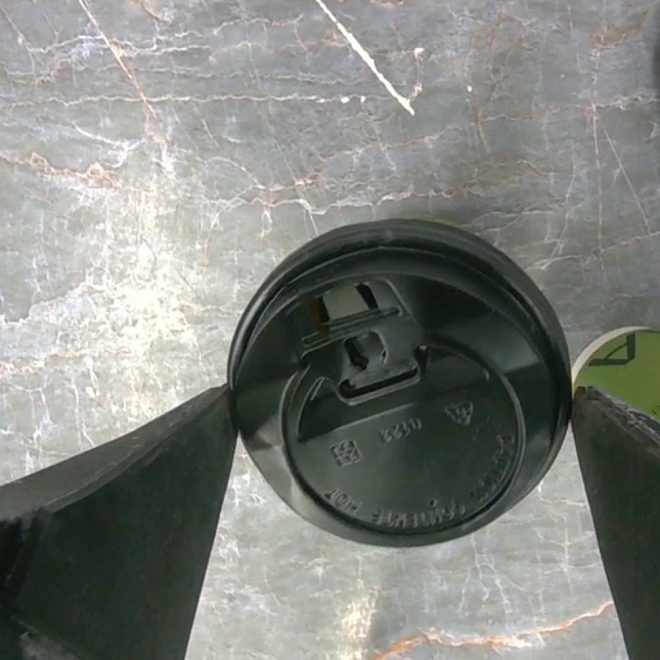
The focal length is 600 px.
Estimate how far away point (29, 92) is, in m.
0.23
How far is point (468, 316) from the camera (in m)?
0.13
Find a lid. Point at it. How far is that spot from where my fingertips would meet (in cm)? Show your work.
Where the fingertips would meet: pixel (403, 399), depth: about 15.0 cm
Lid: pixel (402, 377), depth: about 13.5 cm
Forward = object depth - fingertip depth = 13.5 - 15.0 = -1.5 cm
Right of the fingertips: about 0.0 cm
Down from the fingertips: about -0.6 cm
Straight-line distance = sqrt(forward^2 + right^2 + down^2) = sqrt((-1.5)^2 + 0.0^2 + (-0.6)^2) = 1.6 cm
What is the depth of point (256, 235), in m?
0.25
